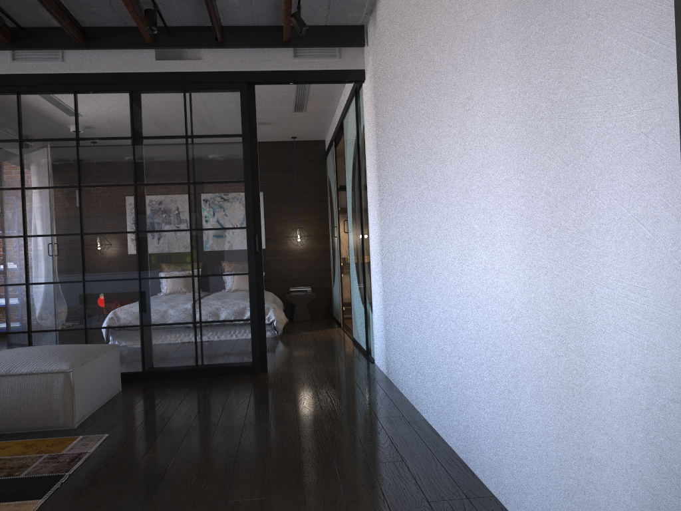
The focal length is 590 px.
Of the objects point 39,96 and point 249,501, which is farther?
point 39,96

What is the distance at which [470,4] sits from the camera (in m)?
2.23

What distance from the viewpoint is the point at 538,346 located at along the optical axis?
5.81 ft

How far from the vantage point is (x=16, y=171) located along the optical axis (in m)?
4.61

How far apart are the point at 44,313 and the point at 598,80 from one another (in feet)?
14.6

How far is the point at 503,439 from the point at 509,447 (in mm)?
48

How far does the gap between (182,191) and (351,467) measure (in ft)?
9.58

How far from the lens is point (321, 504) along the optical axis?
2196 millimetres

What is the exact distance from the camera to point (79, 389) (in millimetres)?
3459

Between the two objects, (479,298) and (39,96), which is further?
(39,96)

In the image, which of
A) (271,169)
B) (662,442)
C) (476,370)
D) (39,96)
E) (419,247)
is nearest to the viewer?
(662,442)

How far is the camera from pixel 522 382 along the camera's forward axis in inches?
74.9

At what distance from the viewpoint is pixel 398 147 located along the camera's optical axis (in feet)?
12.1

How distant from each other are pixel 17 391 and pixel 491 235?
2.79 meters

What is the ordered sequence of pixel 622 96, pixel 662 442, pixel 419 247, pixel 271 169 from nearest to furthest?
pixel 662 442 → pixel 622 96 → pixel 419 247 → pixel 271 169

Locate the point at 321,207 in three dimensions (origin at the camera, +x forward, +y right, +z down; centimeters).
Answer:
(908, -29, -79)

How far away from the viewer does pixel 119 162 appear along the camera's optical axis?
469 cm

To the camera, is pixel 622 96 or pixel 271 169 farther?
pixel 271 169

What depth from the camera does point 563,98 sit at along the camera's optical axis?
1.55 metres

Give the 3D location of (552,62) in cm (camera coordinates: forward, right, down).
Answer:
(160, 57, -53)

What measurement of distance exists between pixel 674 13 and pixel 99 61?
4.48m

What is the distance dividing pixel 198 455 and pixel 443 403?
1207mm

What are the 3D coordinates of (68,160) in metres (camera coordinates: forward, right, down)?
(4.65, -2.14, -0.78)
